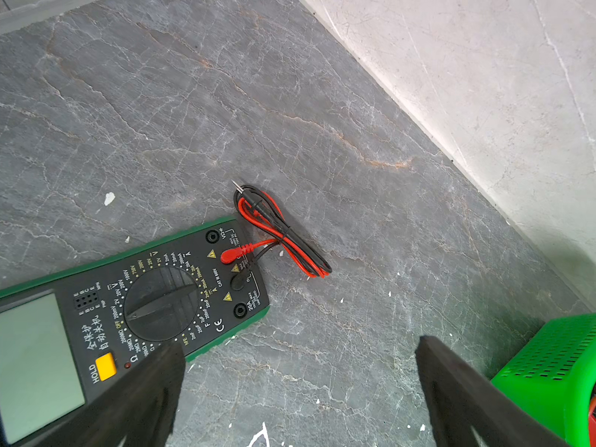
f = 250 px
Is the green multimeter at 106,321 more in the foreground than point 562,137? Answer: Yes
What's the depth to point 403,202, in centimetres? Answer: Maybe 30.3 cm.
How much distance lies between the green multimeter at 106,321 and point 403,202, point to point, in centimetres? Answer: That's roughly 29.8 cm.
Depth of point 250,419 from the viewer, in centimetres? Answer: Roughly 19.4 cm.
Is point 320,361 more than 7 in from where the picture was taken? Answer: Yes
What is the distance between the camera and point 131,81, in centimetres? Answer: Maybe 22.6 cm.
